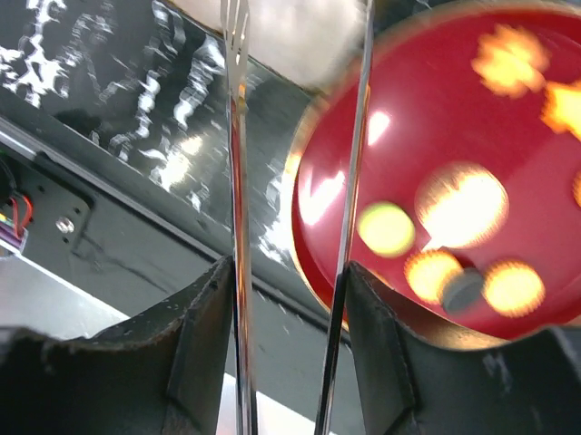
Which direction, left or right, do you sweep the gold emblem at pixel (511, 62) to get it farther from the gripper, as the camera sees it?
Right.
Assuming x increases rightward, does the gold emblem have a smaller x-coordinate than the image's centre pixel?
No.
